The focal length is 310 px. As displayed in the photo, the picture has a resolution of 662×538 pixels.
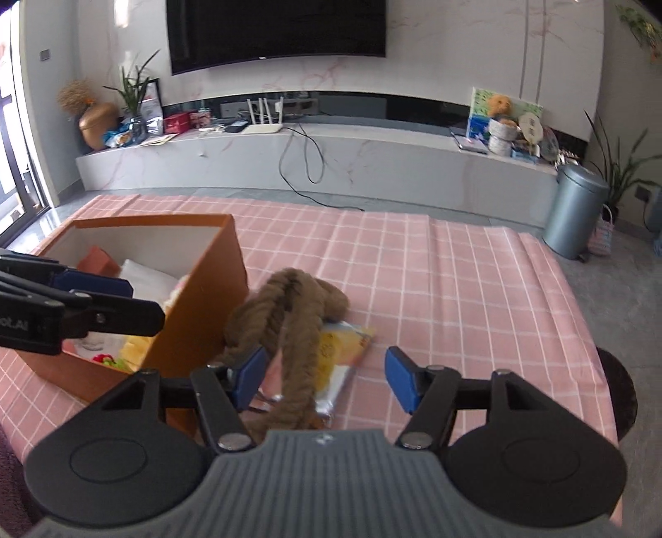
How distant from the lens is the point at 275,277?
1.158 feet

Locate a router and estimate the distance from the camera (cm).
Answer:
(265, 124), 148.5 cm

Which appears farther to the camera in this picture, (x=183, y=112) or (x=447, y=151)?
(x=183, y=112)

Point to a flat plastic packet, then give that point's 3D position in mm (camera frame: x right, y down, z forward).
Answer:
[339,356], at (13, 76, 300)

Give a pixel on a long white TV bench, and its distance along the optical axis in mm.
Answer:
[372, 162], 1363 mm

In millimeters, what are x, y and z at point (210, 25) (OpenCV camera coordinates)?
(-619, -1347, 1146)

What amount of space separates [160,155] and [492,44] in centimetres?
193.6

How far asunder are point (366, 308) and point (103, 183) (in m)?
2.401

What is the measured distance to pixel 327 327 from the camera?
13.21 inches

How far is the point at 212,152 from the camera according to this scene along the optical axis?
1.503 meters

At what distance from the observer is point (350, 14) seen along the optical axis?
1029 millimetres

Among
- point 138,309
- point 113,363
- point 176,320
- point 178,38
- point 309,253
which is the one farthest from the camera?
point 178,38

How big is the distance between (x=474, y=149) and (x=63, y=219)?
102.26 inches

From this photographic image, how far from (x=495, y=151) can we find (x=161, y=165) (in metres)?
1.868

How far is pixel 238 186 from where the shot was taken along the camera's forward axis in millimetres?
1617

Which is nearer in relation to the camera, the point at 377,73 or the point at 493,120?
the point at 493,120

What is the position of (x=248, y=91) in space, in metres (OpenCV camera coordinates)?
(-0.442, -1.065, 1.491)

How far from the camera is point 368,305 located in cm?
38.6

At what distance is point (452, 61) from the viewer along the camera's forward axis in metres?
1.147

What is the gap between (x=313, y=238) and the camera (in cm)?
49.8

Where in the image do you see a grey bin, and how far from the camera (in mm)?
(575, 211), 1009 mm
